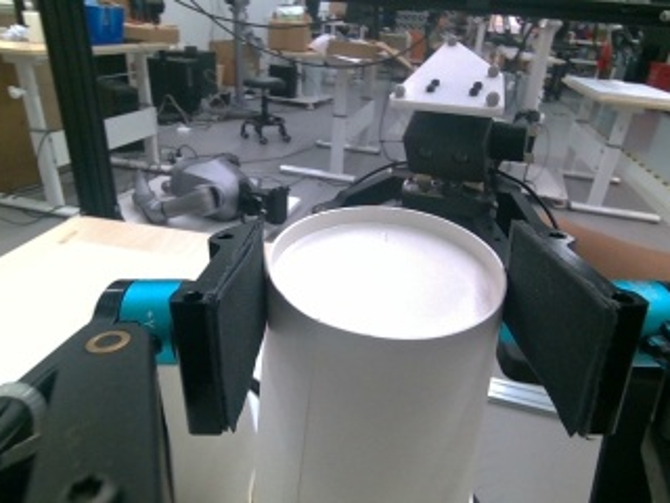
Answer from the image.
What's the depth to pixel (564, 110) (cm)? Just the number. 391.9
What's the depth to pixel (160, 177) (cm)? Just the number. 252.6
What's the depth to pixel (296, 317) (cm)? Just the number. 8.7
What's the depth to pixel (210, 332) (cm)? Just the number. 7.0
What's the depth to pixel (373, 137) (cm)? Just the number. 362.3
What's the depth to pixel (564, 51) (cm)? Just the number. 413.8
